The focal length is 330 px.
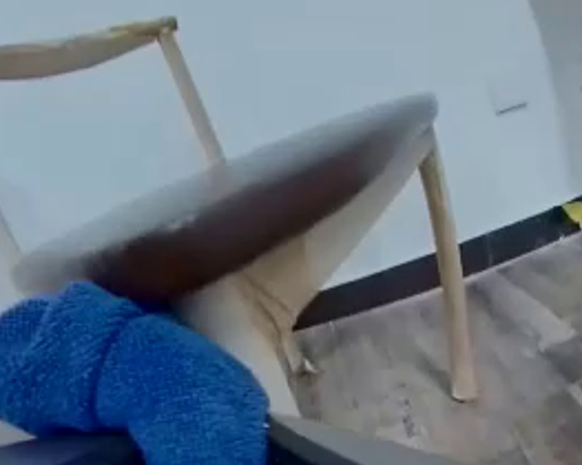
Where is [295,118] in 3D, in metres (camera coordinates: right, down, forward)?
(0.013, -0.231, 0.673)

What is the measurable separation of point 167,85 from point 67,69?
274mm

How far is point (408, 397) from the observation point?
504 millimetres

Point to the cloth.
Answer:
(153, 408)

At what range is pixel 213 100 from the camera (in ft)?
2.147

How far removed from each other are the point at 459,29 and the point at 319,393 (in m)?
0.776

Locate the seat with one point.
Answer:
[237, 209]

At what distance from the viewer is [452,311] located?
42.7cm

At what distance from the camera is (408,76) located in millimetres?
665

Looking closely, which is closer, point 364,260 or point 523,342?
point 523,342

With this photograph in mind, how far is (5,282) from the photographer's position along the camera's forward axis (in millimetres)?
741

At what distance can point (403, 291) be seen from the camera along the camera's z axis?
768mm

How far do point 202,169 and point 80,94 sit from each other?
33.8cm

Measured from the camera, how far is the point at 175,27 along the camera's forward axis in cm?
47.8

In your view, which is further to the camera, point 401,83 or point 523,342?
point 401,83

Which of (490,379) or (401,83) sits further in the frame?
(401,83)

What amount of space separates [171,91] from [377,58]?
1.408 ft

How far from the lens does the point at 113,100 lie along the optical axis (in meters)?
0.646

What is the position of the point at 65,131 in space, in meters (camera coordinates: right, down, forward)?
(-0.515, -0.247, 0.652)
